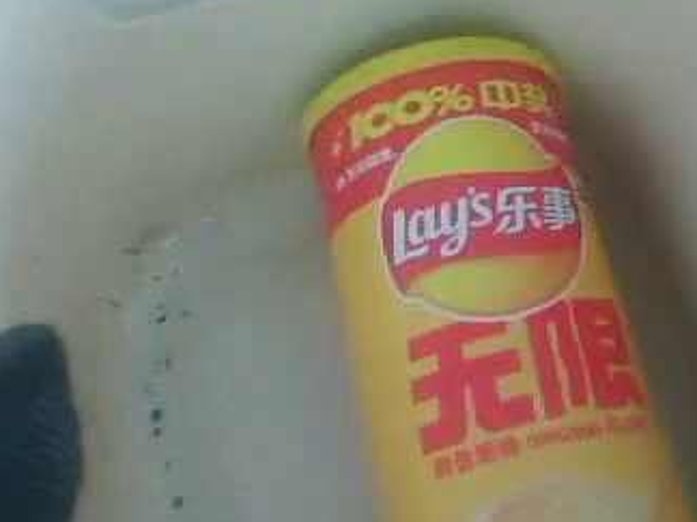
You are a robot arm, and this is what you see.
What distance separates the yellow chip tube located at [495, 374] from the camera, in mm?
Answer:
225 millimetres
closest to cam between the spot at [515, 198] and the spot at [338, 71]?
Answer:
the spot at [515, 198]
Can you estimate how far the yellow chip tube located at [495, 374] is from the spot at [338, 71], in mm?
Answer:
94 millimetres
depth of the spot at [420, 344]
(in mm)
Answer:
231 millimetres
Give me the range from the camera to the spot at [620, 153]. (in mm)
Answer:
256 millimetres
